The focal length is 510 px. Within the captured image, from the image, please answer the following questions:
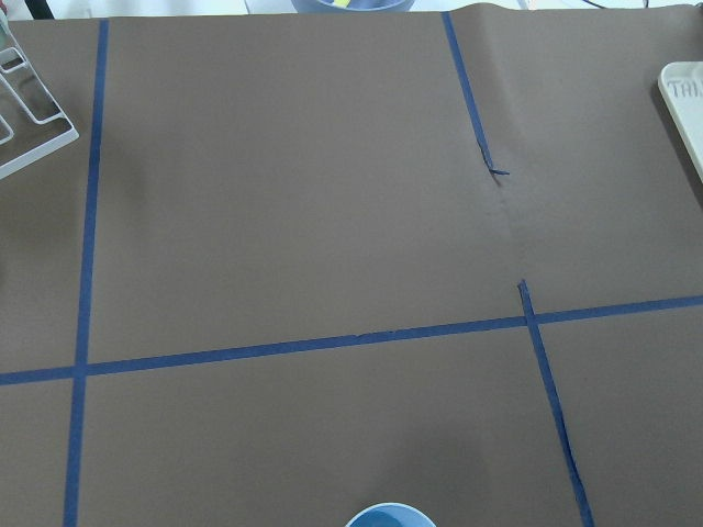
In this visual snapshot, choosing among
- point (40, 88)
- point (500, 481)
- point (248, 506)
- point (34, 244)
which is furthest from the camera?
point (40, 88)

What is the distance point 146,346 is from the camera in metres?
0.436

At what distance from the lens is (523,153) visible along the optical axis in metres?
0.557

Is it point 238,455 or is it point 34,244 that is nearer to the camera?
point 238,455

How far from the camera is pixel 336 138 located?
0.539 m

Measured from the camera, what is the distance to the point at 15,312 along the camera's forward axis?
1.429ft

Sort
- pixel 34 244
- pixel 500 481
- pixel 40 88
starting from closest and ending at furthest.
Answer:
1. pixel 500 481
2. pixel 34 244
3. pixel 40 88

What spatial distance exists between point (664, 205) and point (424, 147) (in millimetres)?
266

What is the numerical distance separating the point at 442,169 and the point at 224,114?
0.772 feet

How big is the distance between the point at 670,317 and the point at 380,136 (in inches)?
13.46

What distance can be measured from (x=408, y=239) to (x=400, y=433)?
18.2cm

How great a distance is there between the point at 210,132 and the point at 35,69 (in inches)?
7.80

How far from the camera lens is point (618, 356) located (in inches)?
18.77

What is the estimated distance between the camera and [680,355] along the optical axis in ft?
1.587

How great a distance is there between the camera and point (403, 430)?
16.95 inches

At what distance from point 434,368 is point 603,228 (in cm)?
24.0

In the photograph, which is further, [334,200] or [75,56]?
[75,56]

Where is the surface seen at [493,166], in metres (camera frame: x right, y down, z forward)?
(0.151, -0.107, 0.546)

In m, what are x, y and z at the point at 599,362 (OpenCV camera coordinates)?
(0.229, 0.089, 0.472)

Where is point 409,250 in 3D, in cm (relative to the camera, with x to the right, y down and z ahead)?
(5.5, -1.5, 49.7)

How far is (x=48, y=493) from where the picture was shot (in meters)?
0.386

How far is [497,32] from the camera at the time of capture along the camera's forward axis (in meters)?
0.622

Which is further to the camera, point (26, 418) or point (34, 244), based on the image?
point (34, 244)
